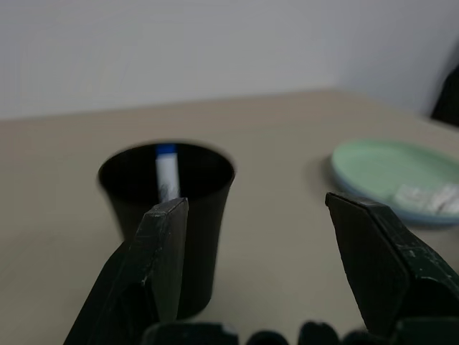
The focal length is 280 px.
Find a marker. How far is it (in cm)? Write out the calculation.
Location: (166, 151)
Opposite edges: (156, 173), (177, 172)
Size in the image = √((177 − 156)² + (173 − 172)²) = 21 px
True size ≈ 1.4 cm
Depth = focal length × true size ÷ size in the image = 280 × 1.4 ÷ 21 = 18.7 cm
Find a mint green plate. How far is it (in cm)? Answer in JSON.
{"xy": [391, 167], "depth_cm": 43.3}
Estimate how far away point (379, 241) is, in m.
0.071
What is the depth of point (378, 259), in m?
0.071
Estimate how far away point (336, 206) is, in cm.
9.9
